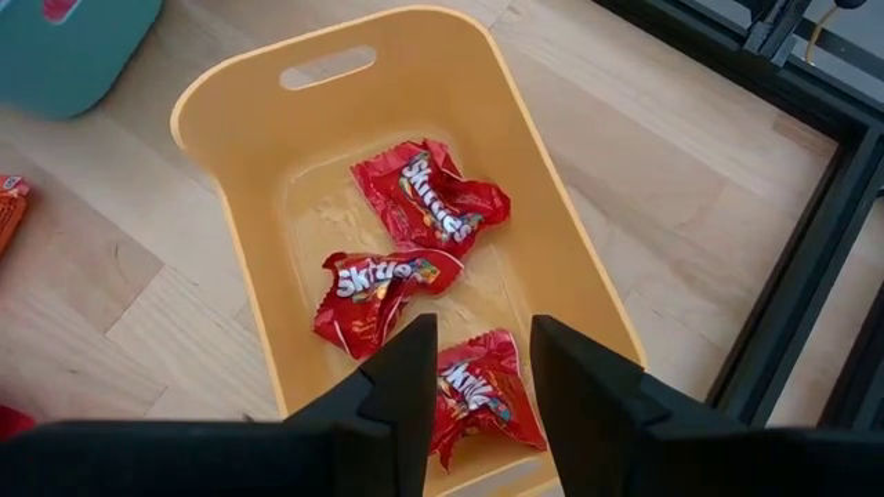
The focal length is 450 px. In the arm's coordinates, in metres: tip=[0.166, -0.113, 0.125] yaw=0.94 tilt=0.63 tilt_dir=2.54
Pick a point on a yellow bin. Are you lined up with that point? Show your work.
Yellow bin: at (278, 138)
Spot straight below the gripper: (470, 352)
Gap right in the picture ≈ -0.101 m
Gap up in the picture ≈ 0.108 m
Picture right, in the arm's axes = (cos(yaw), sin(yaw)) = (cos(0.94), sin(0.94)) = (0.590, 0.808)
Picture up, in the arm's axes = (-sin(yaw), cos(yaw)) = (-0.808, 0.590)
Move = gap right × picture right + gap up × picture up = -0.101 × (0.590, 0.808) + 0.108 × (-0.808, 0.590) = (-0.147, -0.018) m
Target = tip + move = (0.166, -0.113) + (-0.147, -0.018) = (0.019, -0.131) m
Length of the move = √((-0.147)² + (-0.018)²) = 0.148 m
Lined up (within 0.02 m)? 0.148 ≥ 0.02, so no
